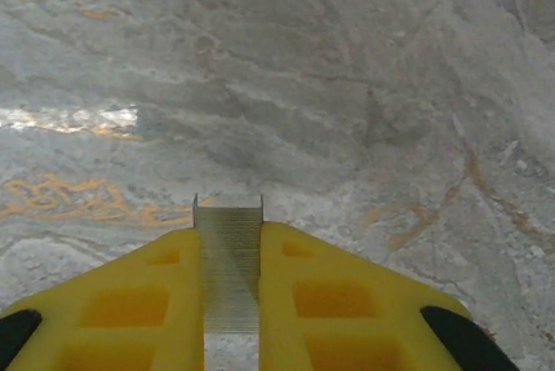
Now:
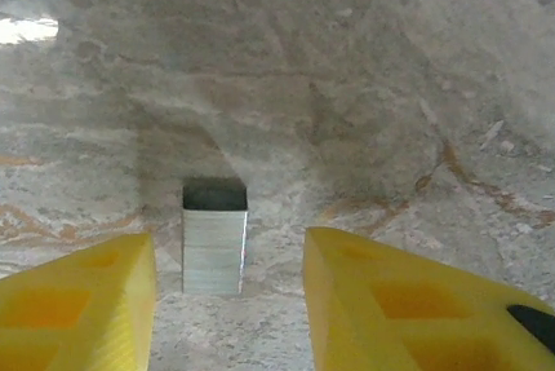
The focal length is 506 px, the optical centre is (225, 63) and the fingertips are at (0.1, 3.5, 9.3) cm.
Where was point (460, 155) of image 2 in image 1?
[483, 170]
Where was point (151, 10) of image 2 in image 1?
[258, 17]
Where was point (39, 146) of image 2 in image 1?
[145, 124]
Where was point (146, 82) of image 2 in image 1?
[243, 75]
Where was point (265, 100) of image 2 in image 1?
[332, 101]
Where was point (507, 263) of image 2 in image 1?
[524, 289]
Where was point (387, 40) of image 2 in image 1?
[430, 60]
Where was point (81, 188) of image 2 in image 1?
[170, 168]
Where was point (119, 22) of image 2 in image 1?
[233, 24]
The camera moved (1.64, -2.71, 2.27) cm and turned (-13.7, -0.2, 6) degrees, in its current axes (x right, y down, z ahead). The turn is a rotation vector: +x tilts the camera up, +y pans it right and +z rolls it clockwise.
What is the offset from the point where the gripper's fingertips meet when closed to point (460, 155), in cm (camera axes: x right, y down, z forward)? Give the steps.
In image 1: (483, 170)
Lens distortion: small
With the camera's turn undone = (483, 170) rotated by (13.7, 0.2, -6) degrees = (485, 21)
Parallax in y = 21 − 155 = -134 px
Pixels from centre = 21 − 63 = -42 px
Depth = (focal length × move down − pixels from centre × move ahead) / parallax = (506 × (-2.71) − (-42) × 2.27) / (-134) = (-1371.26 − (-95.34)) / (-134) = -1275.92 / (-134) = 9.5 cm
Right of the camera = (x − centre x) × depth / focal length = (460 − 225) × 9.5 / 506 = 4.4 cm
Down from the camera = (y − centre y) × depth / focal length = (155 − 63) × 9.5 / 506 = 1.7 cm
From the fingertips = (right, down, depth) − fingertips = (4.4, 1.7, 9.5) − (0.1, 3.5, 9.3) = (4.3, -1.8, 0.2) cm
If I closed now, would that point be between the fingertips? maybe
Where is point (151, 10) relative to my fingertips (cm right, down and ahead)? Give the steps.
In image 1: (258, 17)
Lens distortion: small
With the camera's turn undone = (258, 17) rotated by (13.7, 0.2, -6) degrees = (250, -114)
Parallax in y = -114 − 10 = -124 px
Pixels from centre = -114 − 63 = -177 px
Depth = (focal length × move down − pixels from centre × move ahead) / parallax = (506 × (-2.71) − (-177) × 2.27) / (-124) = (-1371.26 − (-401.79)) / (-124) = -969.47 / (-124) = 7.8 cm
Right of the camera = (x − centre x) × depth / focal length = (151 − 225) × 7.8 / 506 = -1.1 cm
Down from the camera = (y − centre y) × depth / focal length = (10 − 63) × 7.8 / 506 = -0.8 cm
From the fingertips = (right, down, depth) − fingertips = (-1.1, -0.8, 7.8) − (0.1, 3.5, 9.3) = (-1.2, -4.3, -1.5) cm
If I closed now, would that point be between the fingertips? no
